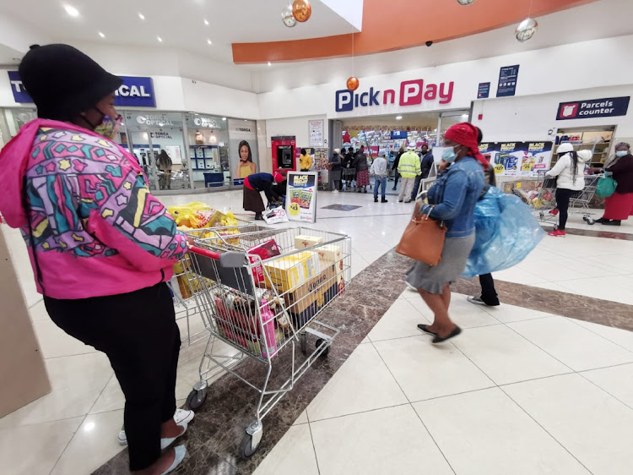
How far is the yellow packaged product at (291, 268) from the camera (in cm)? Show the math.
Edges: (265, 280), (319, 261)
Physical size: about 29.7 cm
Size in the image = sqrt((319 - 265)^2 + (280 - 261)^2) = 57 px
Focal length: about 290 px
Depth = focal length * physical size / size in the image = 290 * 29.7 / 57 = 151.1 cm
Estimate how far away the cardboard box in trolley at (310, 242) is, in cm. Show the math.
Edges: (294, 242), (322, 242)
Physical size: about 19.6 cm
Size in the image = 322 - 294 = 28 px
Depth = focal length * physical size / size in the image = 290 * 19.6 / 28 = 203.0 cm
